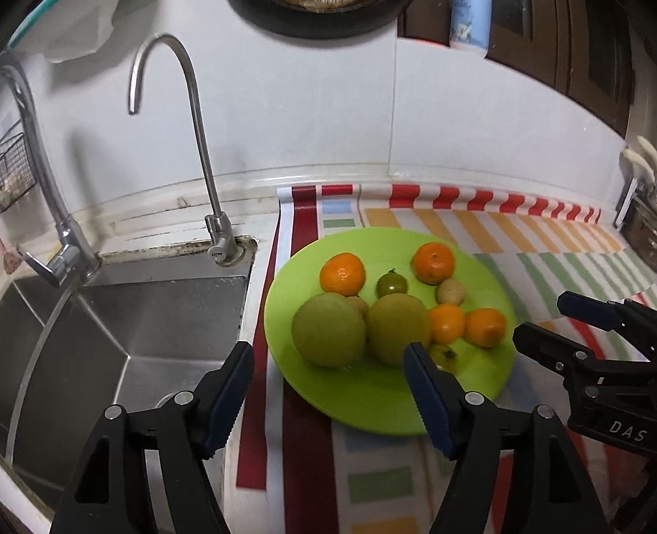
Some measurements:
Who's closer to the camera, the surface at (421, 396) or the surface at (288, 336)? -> The surface at (421, 396).
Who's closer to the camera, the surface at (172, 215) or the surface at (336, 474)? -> The surface at (336, 474).
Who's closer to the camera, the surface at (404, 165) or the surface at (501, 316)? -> The surface at (501, 316).
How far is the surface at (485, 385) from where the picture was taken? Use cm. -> 15.3 centimeters.
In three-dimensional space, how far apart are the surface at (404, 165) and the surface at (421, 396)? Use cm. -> 33.9 centimeters.
